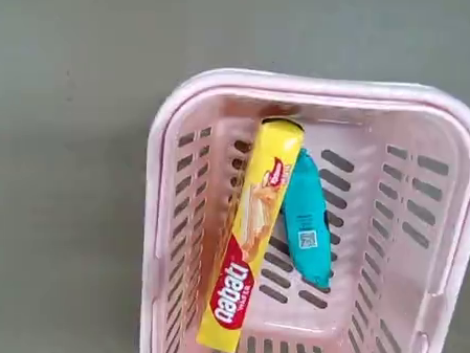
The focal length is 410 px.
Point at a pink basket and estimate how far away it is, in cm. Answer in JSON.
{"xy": [404, 155], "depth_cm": 31.3}
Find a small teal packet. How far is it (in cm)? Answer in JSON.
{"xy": [308, 237], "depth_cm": 35.6}
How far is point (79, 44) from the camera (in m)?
0.385
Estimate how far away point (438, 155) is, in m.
0.259
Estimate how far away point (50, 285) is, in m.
0.464
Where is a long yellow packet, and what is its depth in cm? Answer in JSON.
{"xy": [278, 140], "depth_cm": 29.1}
